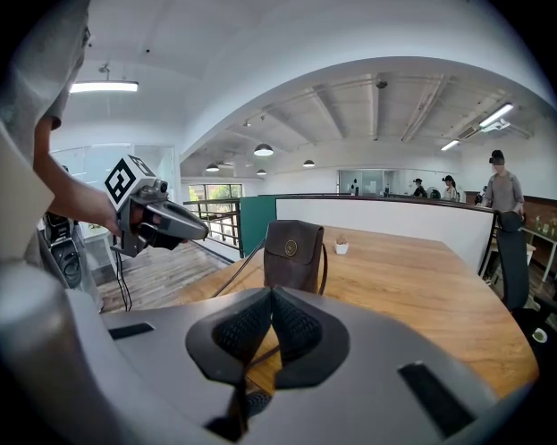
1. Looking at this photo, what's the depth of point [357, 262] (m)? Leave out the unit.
0.50
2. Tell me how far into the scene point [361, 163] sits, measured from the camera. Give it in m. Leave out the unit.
5.34
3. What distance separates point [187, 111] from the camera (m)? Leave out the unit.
2.39
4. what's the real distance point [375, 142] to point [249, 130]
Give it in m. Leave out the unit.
5.39
